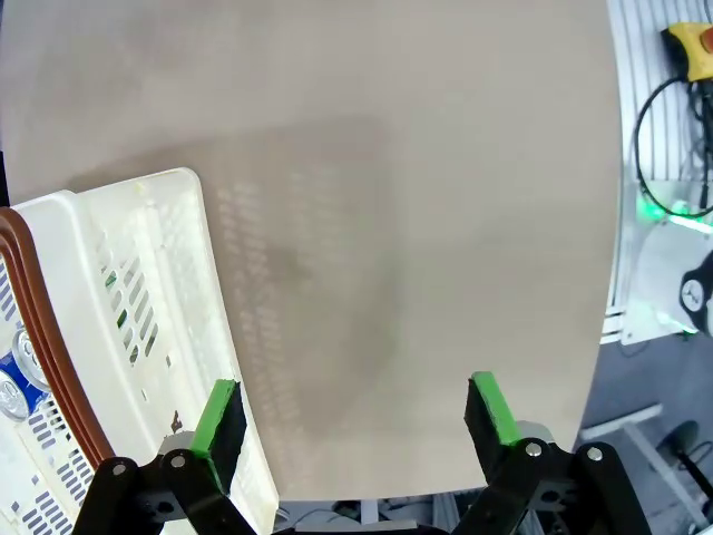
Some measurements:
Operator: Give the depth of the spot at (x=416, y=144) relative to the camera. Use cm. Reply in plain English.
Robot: From the lens, the spot at (x=416, y=144) is about 29.8 centimetres away.
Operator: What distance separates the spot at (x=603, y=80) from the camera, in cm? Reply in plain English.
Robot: The distance between the lens and the spot at (x=603, y=80) is 27.6 centimetres.
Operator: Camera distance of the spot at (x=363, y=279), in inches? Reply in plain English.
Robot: The range from the camera to the spot at (x=363, y=279) is 13.1 inches.
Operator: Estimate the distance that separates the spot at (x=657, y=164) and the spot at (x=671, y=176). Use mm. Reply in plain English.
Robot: Going straight from the spot at (x=657, y=164) to the spot at (x=671, y=176) covers 33 millimetres.
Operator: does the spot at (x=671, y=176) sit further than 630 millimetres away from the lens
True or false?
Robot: false
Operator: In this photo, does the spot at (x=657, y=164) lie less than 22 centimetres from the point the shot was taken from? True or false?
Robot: false
